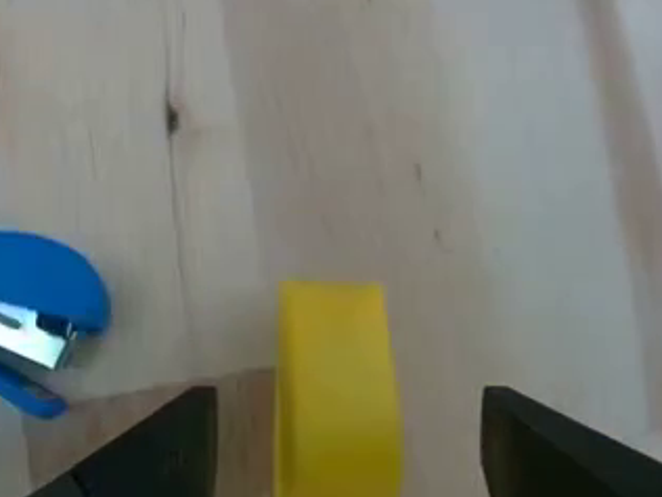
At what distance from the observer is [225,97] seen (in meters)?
0.131

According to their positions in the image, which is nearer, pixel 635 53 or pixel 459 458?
pixel 459 458

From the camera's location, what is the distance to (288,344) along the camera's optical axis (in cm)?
10.8

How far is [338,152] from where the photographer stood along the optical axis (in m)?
0.135

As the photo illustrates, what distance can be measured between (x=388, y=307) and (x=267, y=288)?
24 mm

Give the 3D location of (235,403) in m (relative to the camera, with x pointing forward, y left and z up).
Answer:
(0.120, 0.017, -0.028)

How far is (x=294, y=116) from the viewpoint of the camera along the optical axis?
134mm

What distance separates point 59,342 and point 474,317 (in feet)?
0.252

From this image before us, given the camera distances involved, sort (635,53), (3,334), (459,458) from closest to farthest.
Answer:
(3,334) → (459,458) → (635,53)

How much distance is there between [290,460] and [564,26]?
11.0 centimetres

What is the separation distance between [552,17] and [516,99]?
2.1 cm

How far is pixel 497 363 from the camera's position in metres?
0.133

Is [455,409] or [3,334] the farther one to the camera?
[455,409]

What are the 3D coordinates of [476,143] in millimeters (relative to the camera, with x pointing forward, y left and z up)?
(141, -29, 21)

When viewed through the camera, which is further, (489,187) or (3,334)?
(489,187)

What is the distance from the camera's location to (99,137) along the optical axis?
4.90 inches

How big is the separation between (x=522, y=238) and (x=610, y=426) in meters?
0.041

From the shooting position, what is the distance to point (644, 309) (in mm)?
142

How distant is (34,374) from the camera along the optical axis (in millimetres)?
112

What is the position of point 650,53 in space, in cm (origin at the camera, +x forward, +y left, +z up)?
(15.5, -7.0, 4.2)

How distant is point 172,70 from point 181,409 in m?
0.069

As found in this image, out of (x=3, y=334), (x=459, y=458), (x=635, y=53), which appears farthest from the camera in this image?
(x=635, y=53)

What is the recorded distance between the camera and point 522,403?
0.323 ft
